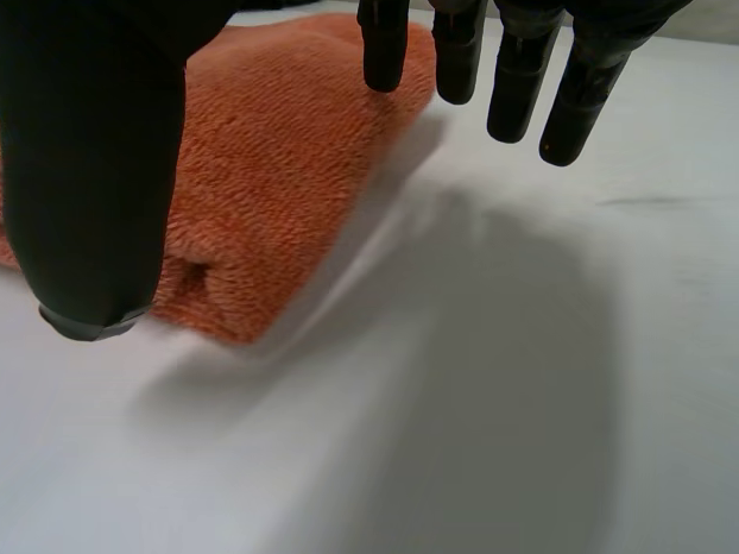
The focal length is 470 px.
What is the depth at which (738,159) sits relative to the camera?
9.94 inches

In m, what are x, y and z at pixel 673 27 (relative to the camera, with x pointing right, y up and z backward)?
(0.370, 0.304, -0.566)

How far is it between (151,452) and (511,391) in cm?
9.0

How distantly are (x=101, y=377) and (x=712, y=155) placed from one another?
309 mm

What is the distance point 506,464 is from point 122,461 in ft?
0.289

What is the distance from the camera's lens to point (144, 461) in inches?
4.22

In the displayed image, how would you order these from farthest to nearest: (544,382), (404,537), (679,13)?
(679,13) > (544,382) > (404,537)

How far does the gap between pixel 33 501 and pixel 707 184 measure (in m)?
0.285

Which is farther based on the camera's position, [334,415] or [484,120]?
[484,120]

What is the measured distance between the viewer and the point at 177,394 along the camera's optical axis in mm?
122

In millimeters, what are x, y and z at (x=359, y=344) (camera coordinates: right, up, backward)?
(-3, -19, -134)

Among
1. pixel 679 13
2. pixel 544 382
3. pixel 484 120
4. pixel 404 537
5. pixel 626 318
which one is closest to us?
pixel 404 537

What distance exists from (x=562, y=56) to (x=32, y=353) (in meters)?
0.491

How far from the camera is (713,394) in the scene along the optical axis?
0.125 m

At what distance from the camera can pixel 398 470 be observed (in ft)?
0.344

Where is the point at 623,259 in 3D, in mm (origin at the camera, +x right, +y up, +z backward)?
(94, 6, -174)

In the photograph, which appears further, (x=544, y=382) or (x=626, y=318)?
(x=626, y=318)

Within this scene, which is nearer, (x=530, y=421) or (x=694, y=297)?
(x=530, y=421)

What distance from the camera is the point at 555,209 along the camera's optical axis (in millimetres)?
203

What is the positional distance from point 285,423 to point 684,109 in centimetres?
35.2

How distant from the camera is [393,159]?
0.782 feet

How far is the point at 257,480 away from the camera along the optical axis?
0.340ft

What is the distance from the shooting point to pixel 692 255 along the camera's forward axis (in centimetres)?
17.7
